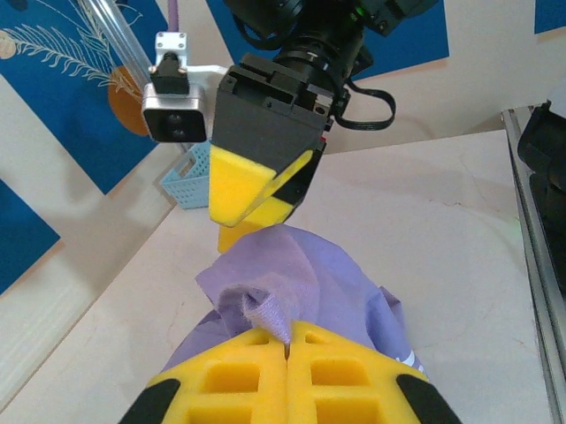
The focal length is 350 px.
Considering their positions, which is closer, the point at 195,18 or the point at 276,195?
the point at 276,195

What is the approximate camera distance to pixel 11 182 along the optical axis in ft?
1.901

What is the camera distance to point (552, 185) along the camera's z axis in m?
0.371

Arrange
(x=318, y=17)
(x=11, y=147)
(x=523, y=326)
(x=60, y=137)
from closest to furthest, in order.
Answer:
(x=318, y=17)
(x=523, y=326)
(x=11, y=147)
(x=60, y=137)

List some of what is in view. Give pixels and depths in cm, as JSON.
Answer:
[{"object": "shirt", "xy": [266, 313], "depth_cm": 8.0}]

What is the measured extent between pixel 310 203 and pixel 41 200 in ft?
1.596

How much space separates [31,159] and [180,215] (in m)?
0.303

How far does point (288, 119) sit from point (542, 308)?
351mm

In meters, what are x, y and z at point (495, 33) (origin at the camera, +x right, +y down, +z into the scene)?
(0.349, -0.294, 0.567)

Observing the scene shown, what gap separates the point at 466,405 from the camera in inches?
12.34

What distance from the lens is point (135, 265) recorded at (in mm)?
712

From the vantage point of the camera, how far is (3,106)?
580 mm

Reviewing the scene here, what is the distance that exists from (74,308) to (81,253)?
4.14 inches

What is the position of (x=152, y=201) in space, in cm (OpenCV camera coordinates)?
(-31.5, -2.3, 83.4)

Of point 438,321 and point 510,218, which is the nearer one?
point 438,321

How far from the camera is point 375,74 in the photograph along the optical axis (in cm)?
67.1

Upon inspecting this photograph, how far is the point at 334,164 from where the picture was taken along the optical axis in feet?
2.360

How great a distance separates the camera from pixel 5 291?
22.07 inches
